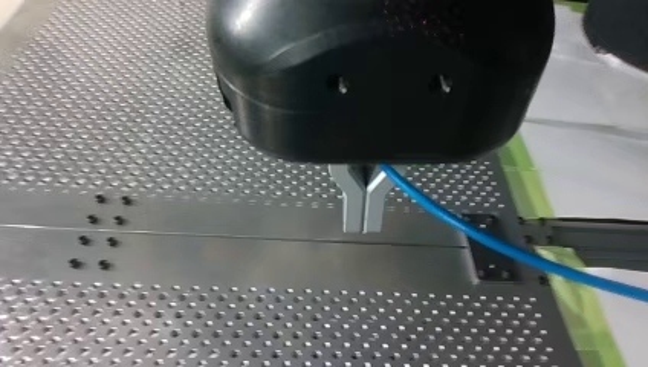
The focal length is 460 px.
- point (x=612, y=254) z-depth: 60 centimeters
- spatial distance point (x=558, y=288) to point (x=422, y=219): 18 centimeters
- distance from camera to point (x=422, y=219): 60 centimeters
